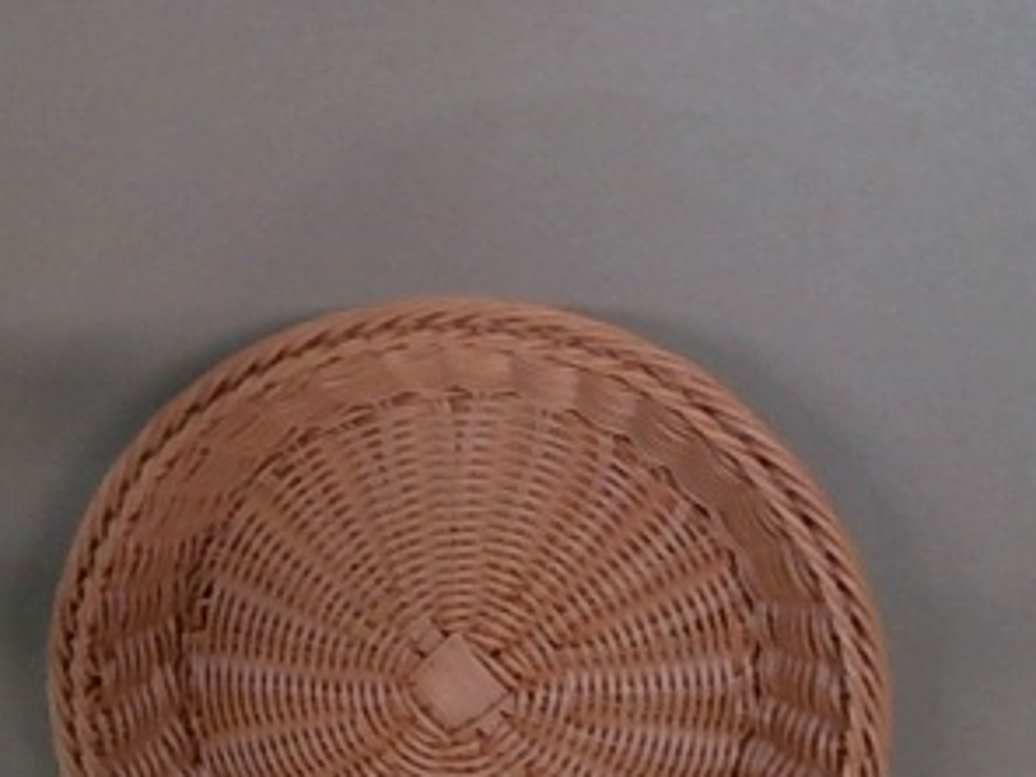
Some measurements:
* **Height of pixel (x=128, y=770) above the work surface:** 3.9 centimeters
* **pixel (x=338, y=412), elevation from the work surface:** 1.6 centimeters
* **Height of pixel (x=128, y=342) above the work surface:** 0.0 centimeters
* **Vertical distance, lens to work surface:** 50.2 centimeters
